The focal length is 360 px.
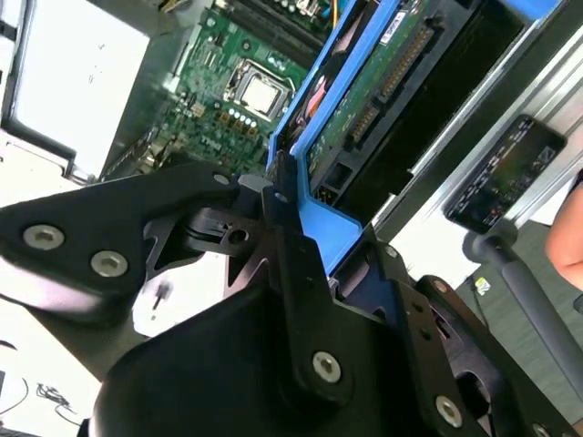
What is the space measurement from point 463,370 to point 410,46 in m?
0.10

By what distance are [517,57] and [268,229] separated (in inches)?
10.43

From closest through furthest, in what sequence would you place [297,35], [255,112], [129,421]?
[129,421], [297,35], [255,112]

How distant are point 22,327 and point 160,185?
0.04 m

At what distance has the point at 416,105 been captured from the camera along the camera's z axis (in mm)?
114

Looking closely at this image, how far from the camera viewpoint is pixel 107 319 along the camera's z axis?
6.6 centimetres

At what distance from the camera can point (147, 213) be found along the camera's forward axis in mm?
83

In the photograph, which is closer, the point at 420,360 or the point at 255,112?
the point at 420,360

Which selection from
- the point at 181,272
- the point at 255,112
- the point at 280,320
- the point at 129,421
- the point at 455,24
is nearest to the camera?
the point at 129,421

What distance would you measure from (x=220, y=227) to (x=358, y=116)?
0.06 metres

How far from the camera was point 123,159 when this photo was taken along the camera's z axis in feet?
1.22

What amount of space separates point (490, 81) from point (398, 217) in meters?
0.13

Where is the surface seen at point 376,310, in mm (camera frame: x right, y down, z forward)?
(25, 27, 103)

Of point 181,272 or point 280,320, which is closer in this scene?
point 280,320

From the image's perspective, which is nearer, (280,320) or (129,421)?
(129,421)

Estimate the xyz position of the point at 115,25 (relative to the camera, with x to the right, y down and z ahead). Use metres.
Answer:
(-0.126, -0.138, 0.257)

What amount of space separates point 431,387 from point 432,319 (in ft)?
0.08

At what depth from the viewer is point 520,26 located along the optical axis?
0.10 m

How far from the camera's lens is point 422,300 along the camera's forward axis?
0.10 metres

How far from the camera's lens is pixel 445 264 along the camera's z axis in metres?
0.57

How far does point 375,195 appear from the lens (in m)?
0.13

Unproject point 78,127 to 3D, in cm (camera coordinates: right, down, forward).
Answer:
(-17.4, -7.4, 29.4)

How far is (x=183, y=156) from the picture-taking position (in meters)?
0.41
